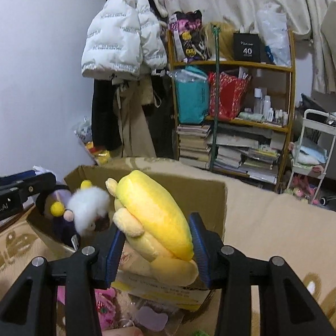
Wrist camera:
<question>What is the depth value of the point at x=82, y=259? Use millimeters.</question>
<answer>63 mm</answer>
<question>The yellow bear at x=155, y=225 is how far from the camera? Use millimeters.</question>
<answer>92 mm</answer>
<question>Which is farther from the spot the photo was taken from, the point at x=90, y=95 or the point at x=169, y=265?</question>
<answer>the point at x=90, y=95</answer>
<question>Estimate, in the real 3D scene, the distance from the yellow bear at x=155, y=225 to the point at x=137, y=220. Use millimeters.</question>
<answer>11 mm</answer>
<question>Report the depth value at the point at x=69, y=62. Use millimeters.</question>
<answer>906 mm</answer>
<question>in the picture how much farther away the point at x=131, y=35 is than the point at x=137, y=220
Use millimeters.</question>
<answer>562 mm</answer>
